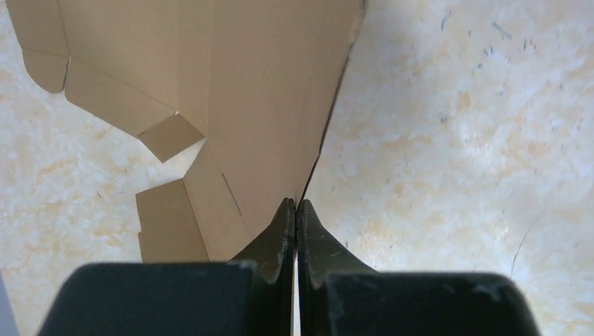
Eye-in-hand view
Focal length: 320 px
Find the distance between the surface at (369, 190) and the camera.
about 35.1 cm
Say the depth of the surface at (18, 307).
about 47.5 cm
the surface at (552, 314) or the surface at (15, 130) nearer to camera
the surface at (552, 314)
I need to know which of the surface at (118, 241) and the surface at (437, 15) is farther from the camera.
the surface at (118, 241)
